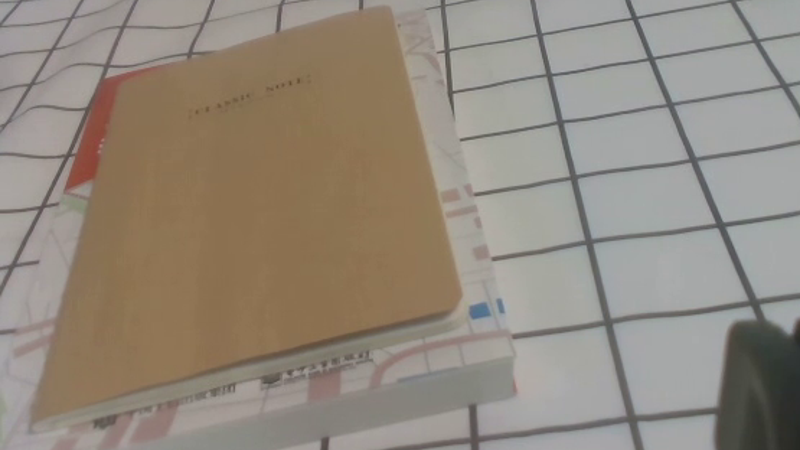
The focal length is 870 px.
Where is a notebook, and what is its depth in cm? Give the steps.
Location: (264, 235)
Opposite edges: (74, 253), (428, 164)
Span in the image = √((428 - 74)² + (253 - 164)²) = 365 px
Actual span ≈ 13.9 cm
Depth = focal length × actual span / span in the image = 870 × 13.9 / 365 = 33.1 cm
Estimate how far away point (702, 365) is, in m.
0.27
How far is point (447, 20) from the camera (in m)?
0.46
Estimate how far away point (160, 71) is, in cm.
42.9
